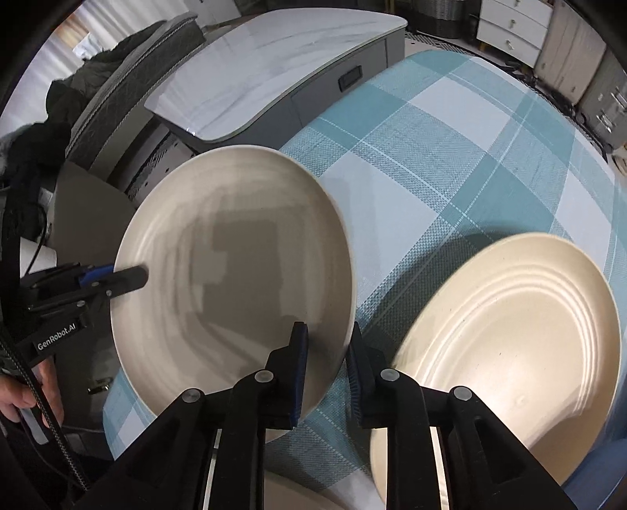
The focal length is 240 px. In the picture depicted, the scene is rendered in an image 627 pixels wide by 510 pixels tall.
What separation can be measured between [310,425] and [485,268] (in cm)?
13.2

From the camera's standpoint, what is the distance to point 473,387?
0.363 feet

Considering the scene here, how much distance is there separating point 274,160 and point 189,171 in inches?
2.60

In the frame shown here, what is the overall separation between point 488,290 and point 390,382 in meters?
0.080

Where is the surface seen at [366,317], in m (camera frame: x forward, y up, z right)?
(0.132, -0.025, 0.023)

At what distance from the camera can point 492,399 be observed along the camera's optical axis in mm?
106

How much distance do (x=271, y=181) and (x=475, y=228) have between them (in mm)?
133

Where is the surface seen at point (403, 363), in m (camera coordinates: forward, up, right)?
(0.101, -0.042, 0.036)

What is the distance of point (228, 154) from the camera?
136mm

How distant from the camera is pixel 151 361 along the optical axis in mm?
132

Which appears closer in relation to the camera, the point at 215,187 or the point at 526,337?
the point at 526,337

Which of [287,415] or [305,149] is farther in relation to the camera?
[305,149]

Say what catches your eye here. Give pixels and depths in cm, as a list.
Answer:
- big cream plate (235, 275): 14.6 cm
- counter (451, 137): 14.3 cm

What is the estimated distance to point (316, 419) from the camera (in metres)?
0.124

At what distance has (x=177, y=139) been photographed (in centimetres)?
87.3

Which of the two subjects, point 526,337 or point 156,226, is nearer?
point 526,337

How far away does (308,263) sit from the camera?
0.449 feet

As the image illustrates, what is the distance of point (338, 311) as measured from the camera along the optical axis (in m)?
0.119
